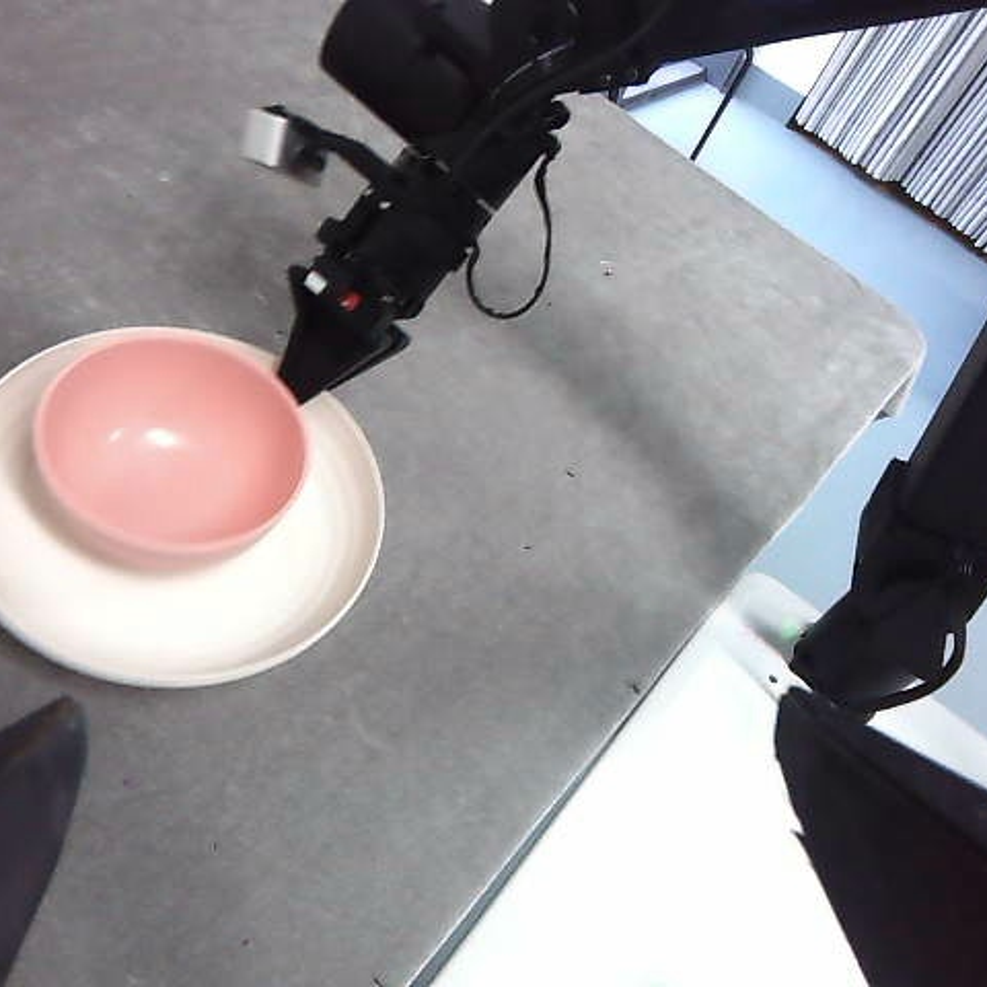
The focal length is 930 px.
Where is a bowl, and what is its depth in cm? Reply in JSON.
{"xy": [169, 441], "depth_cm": 51.7}
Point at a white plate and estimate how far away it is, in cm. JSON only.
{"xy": [221, 622], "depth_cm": 47.4}
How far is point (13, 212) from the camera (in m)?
0.63
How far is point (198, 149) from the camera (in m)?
0.75
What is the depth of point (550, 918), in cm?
44.0
